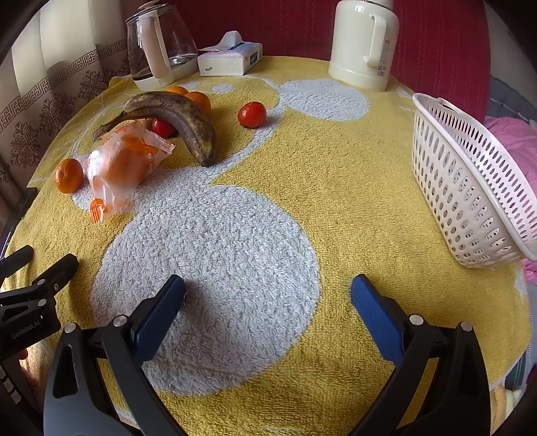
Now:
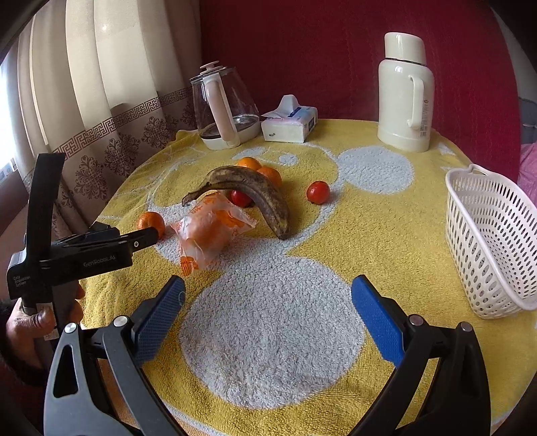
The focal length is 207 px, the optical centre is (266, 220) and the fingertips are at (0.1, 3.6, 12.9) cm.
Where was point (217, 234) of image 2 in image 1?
[127, 166]
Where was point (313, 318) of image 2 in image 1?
[246, 262]
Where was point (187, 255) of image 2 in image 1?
[96, 197]
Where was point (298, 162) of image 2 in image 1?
[233, 90]
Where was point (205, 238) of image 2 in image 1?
[113, 173]
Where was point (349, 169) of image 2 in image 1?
[292, 96]
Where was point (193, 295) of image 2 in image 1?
[104, 247]
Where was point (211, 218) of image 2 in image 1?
[119, 147]
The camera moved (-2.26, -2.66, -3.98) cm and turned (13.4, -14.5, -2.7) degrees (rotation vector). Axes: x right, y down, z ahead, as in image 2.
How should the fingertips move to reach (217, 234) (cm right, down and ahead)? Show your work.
In image 1: (127, 166)
Lens distortion: too large to triangulate
Depth by eye ~ 20.2 cm
Right of the camera = (x - centre x) * depth / focal length = (217 - 266) * 20.2 / 207 = -4.8 cm
Down from the camera = (y - centre y) * depth / focal length = (234 - 220) * 20.2 / 207 = 1.4 cm
Offset = (right, down, depth) - fingertips = (-4.8, 1.4, 20.2) - (0.1, 3.6, 12.9) = (-4.9, -2.2, 7.3) cm
Between the fingers? no
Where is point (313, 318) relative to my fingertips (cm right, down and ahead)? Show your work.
In image 1: (246, 262)
Lens distortion: too large to triangulate
Depth by eye ~ 15.1 cm
Right of the camera ~ 3.9 cm
Down from the camera ~ 7.9 cm
Offset = (right, down, depth) - fingertips = (3.9, 7.9, 15.1) - (0.1, 3.6, 12.9) = (3.8, 4.3, 2.2) cm
Between the fingers? no
